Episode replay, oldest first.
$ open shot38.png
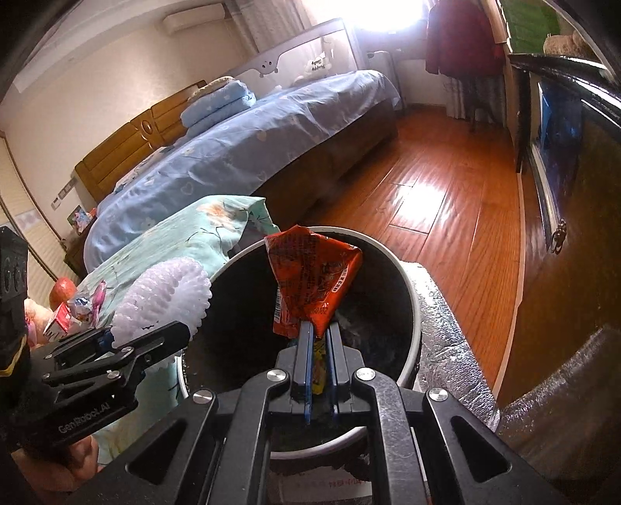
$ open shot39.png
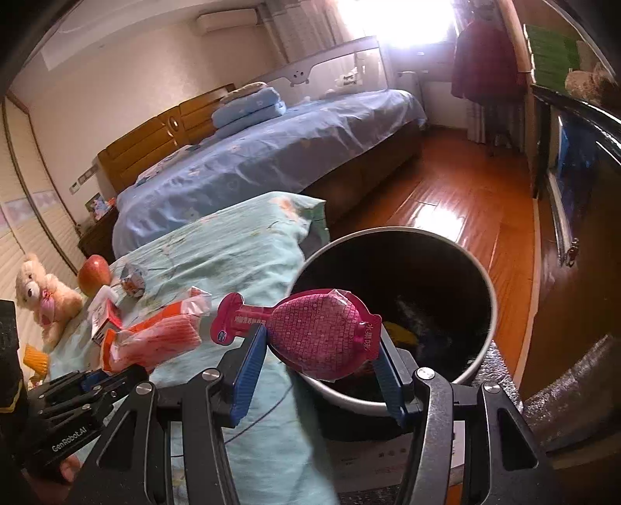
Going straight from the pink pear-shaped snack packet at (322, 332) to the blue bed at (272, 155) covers 69.0 cm.
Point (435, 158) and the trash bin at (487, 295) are 160.0 cm apart.
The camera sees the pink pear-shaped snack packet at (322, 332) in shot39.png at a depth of 10.5 cm.
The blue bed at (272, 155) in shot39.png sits 67.1 cm from the camera.
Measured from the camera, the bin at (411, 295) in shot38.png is 14.9 cm away.
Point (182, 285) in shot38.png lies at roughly 13.0 cm from the camera.
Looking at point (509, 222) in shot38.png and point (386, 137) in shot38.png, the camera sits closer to point (509, 222) in shot38.png.
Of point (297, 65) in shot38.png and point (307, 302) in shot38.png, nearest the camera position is point (307, 302) in shot38.png.
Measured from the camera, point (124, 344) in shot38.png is 9.8 cm away.
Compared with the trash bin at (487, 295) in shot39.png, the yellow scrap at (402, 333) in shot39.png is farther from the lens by 10.2 cm.
